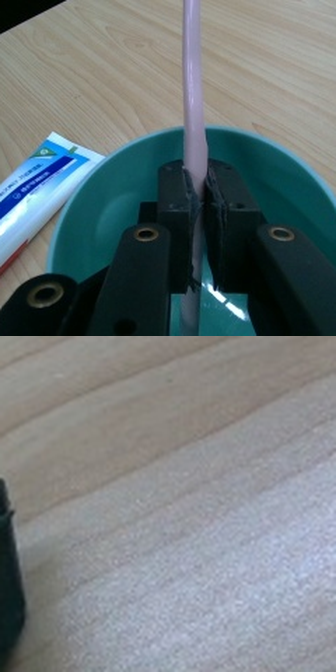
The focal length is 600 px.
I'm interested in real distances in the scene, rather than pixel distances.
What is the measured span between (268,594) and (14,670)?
0.04m

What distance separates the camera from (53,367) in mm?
123

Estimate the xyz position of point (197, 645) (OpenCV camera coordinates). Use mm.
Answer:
(5, 23, 97)

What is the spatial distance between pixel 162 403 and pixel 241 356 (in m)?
0.02

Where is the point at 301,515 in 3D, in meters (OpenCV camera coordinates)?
(0.024, 0.002, 0.103)

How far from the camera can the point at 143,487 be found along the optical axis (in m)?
0.11

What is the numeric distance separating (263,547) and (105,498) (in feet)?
0.10

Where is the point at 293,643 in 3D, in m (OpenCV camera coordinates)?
(0.021, 0.023, 0.095)

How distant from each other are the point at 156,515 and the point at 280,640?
1.22 inches

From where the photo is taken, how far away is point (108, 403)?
0.12 metres

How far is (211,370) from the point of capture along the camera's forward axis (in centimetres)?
11.8

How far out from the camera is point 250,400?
0.373 feet

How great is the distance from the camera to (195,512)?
4.19 inches

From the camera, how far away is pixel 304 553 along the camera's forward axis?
101 mm

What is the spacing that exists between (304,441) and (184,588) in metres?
0.04

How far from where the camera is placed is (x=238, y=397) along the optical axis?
4.50 inches

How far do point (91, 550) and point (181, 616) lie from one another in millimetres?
20

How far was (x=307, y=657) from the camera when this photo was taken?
0.308 feet
